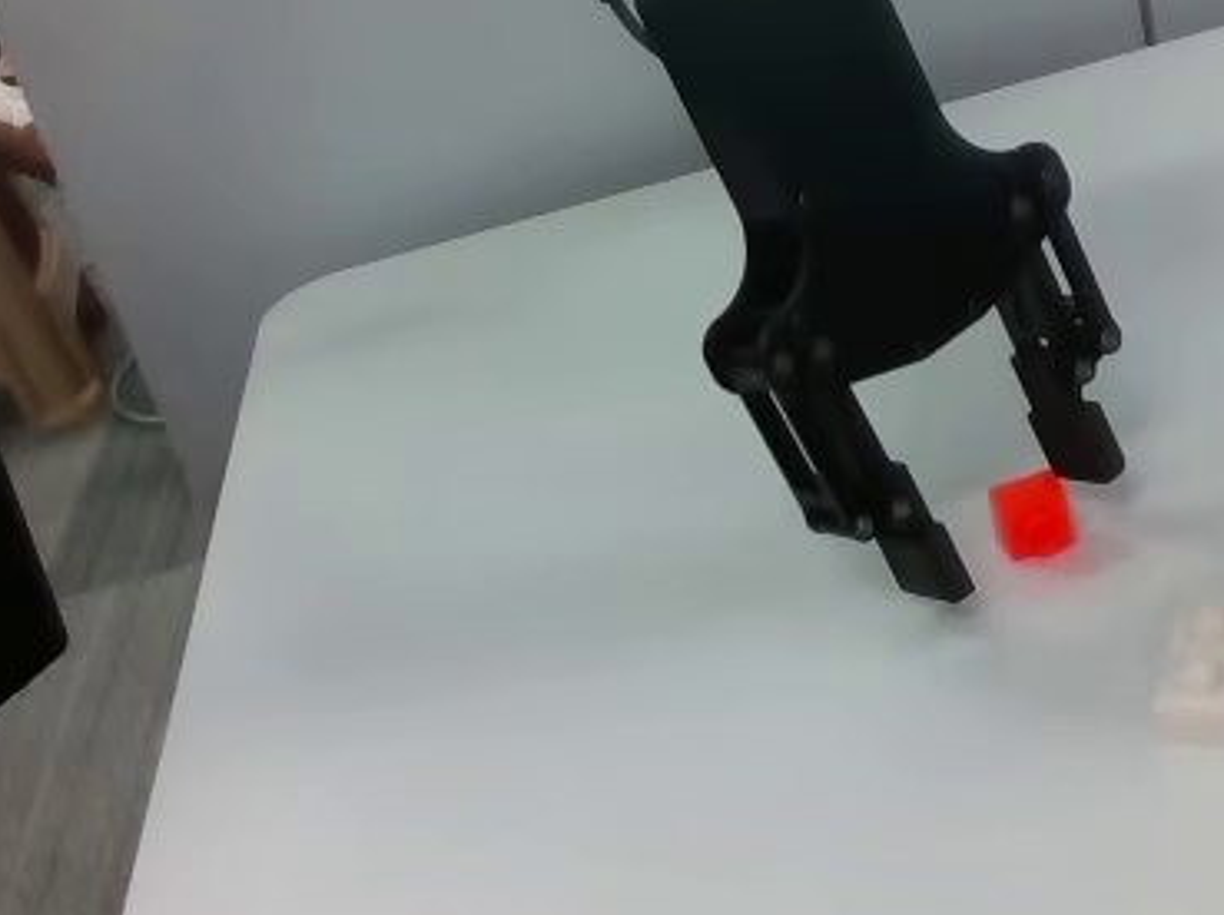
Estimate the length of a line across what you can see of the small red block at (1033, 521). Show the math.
Physical size ≈ 2.0 cm
Endpoints: (1024, 474), (1041, 562)
Apparent size = √((1041 - 1024)² + (562 - 474)²) = 90 px
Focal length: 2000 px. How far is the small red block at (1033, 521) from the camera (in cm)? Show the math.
Depth = focal length × physical size / apparent size = 2000 × 2.0 / 90 = 44.4 cm
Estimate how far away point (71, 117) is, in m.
0.748
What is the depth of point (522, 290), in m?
0.657
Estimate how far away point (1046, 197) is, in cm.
41.4
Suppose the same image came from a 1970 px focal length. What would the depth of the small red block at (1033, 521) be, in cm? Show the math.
Depth = focal length × physical size / apparent size = 1970 × 2.0 / 90 = 43.8 cm
